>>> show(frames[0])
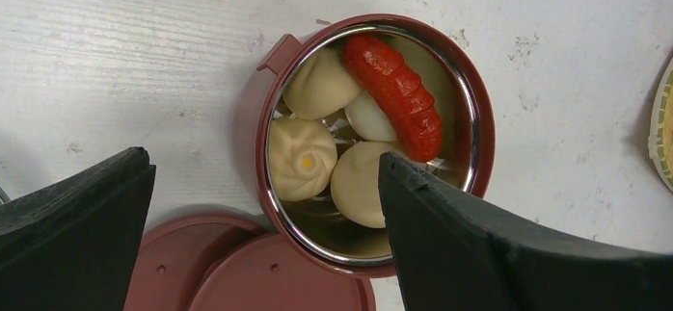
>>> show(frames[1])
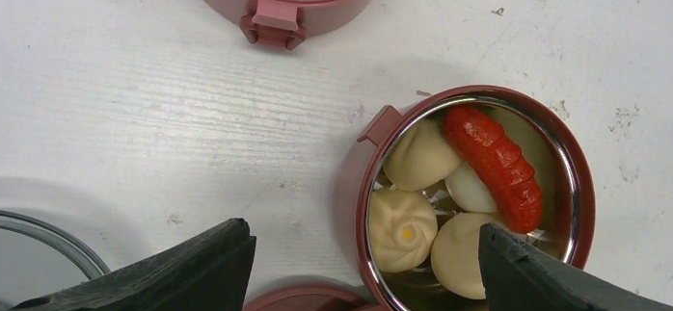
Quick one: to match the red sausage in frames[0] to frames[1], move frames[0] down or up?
down
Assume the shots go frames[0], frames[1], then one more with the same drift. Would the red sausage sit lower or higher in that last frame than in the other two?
lower
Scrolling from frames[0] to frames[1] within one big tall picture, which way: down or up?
up
